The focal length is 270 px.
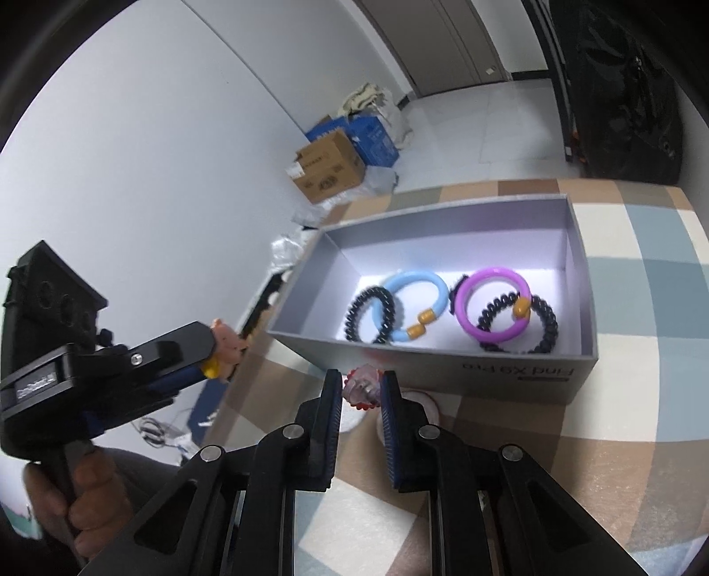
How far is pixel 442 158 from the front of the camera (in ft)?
3.649

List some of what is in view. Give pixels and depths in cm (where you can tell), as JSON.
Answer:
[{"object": "grey box", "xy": [443, 368], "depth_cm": 11.7}, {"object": "clear red-trimmed trinket", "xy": [364, 386]}, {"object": "checked bench", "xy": [576, 465]}]

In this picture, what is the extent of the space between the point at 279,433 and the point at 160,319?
3.134 feet

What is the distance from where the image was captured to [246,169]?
94.9 cm

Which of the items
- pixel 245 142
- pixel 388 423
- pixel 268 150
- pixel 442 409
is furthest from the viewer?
pixel 268 150

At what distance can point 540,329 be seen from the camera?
140mm

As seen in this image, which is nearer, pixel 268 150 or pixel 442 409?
pixel 442 409

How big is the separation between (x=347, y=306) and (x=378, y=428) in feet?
0.362

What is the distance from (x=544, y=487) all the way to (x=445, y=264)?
17.0 centimetres

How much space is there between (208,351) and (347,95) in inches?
72.51

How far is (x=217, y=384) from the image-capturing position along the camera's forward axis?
0.833m

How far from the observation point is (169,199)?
28.64 inches

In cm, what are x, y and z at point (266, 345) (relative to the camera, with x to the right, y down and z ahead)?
(-10.0, 4.0, 27.2)

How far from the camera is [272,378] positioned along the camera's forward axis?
240 millimetres

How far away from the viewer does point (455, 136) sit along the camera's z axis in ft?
3.869

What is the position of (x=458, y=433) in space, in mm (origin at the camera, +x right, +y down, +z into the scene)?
(55, 72, 137)

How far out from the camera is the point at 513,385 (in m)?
0.108

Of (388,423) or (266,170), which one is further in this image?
(266,170)
